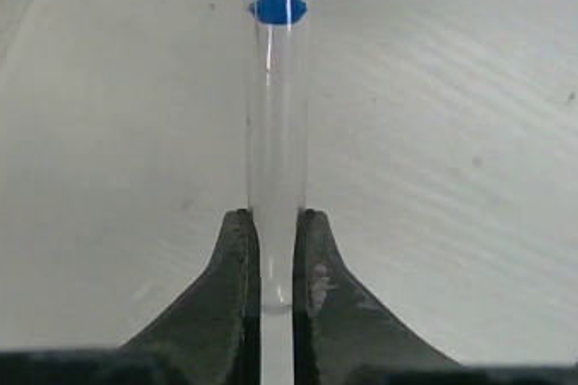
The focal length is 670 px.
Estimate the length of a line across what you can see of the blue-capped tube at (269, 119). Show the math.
Actual size ~ 2.0 cm
Opposite edges: (248, 119), (306, 119)
Size in the image = 306 - 248 = 58 px
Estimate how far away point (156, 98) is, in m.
0.233
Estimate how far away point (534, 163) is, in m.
0.235
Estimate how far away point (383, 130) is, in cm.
23.4
